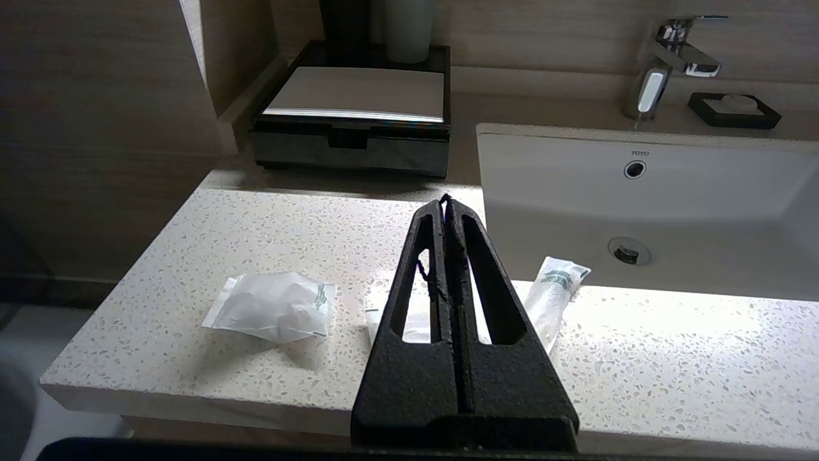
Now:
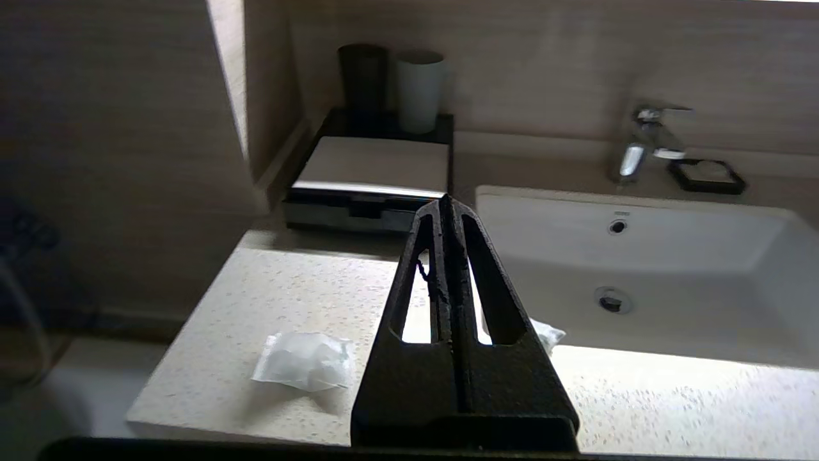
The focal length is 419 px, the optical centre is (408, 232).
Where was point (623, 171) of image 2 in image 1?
[640, 106]
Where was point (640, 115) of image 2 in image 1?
[665, 34]
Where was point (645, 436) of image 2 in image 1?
[695, 386]
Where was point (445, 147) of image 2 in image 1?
[441, 76]
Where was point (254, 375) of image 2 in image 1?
[206, 321]
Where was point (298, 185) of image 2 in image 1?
[268, 112]
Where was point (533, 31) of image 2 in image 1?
out of view
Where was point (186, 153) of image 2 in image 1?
[132, 75]
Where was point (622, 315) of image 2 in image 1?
[639, 267]
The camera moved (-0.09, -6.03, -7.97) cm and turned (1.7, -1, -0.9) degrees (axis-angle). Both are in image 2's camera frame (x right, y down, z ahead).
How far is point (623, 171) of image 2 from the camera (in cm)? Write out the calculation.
In image 1: (640, 106)
Lens distortion: small
Corrected for the turn = (640, 106) rotated by (-1.7, 1, 0.9) degrees = (650, 122)
Disparity in y = 122 − 171 = -49 px
Pixels from centre = 122 − 232 = -110 px
Depth = (focal length × move down − pixels from centre × move ahead) ÷ disparity = (419 × (-6.03) − (-110) × (-7.97)) ÷ (-49) = (-2526.57 − 876.7) ÷ (-49) = -3403.27 ÷ (-49) = 69.5 cm
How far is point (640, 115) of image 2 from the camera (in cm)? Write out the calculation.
In image 1: (665, 34)
Lens distortion: small
Corrected for the turn = (665, 34) rotated by (-1.7, 1, 0.9) degrees = (675, 51)
Disparity in y = 51 − 115 = -64 px
Pixels from centre = 51 − 232 = -181 px
Depth = (focal length × move down − pixels from centre × move ahead) ÷ disparity = (419 × (-6.03) − (-181) × (-7.97)) ÷ (-64) = (-2526.57 − 1442.57) ÷ (-64) = -3969.14 ÷ (-64) = 62.0 cm
